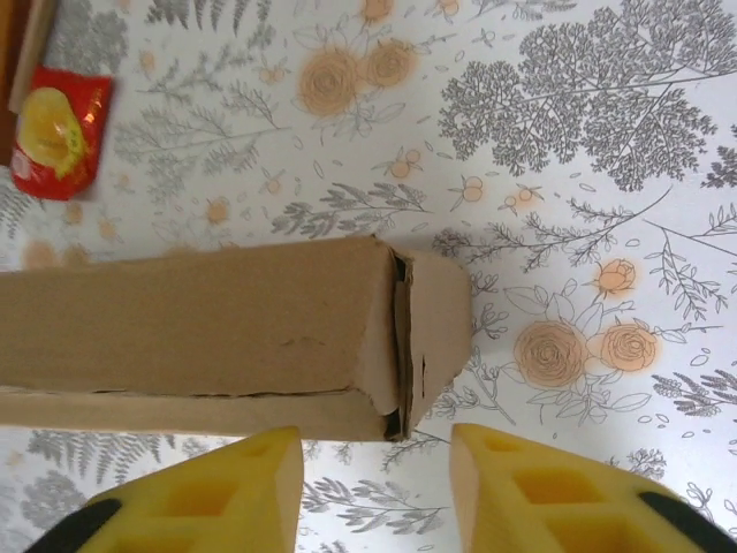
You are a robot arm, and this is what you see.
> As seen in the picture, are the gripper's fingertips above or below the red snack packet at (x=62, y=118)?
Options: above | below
below
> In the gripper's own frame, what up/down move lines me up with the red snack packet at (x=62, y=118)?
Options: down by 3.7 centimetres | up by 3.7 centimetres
up by 3.7 centimetres
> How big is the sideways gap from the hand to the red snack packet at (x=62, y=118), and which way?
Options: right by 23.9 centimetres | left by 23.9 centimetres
left by 23.9 centimetres
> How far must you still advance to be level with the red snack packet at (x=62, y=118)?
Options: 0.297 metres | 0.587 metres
0.297 metres
